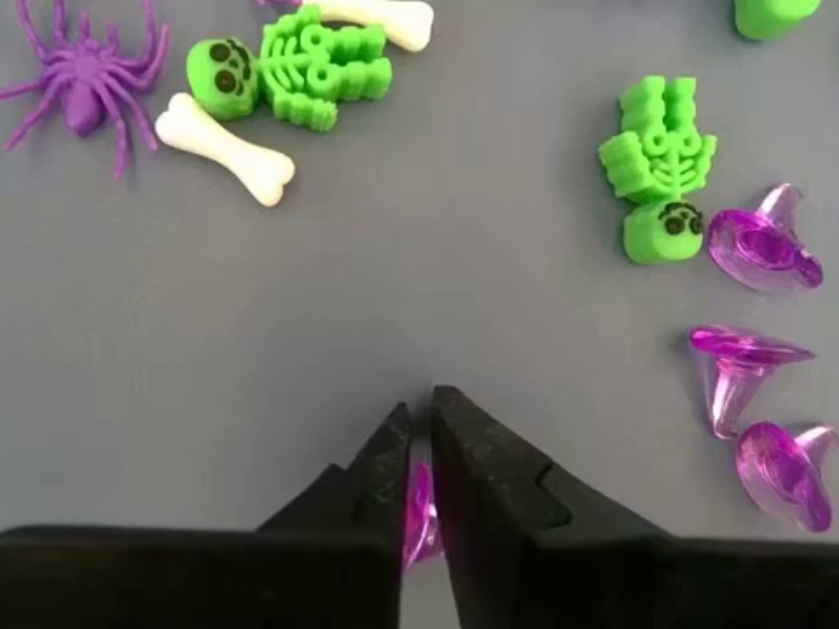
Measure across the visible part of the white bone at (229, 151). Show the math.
Real size ≈ 2.4 cm
Opposite edges: (166, 112), (284, 186)
Size in pixels = sqrt((284 - 166)^2 + (186 - 112)^2) = 139 px
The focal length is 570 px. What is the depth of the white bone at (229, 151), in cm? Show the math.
Distance from the camera = focal length * real size / size in pixels = 570 * 2.4 / 139 = 9.8 cm
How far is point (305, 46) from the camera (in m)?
0.10
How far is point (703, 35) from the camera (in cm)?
11.5
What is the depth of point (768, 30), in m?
0.11
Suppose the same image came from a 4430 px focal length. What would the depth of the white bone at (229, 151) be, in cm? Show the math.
Distance from the camera = focal length * real size / size in pixels = 4430 * 2.4 / 139 = 76.5 cm
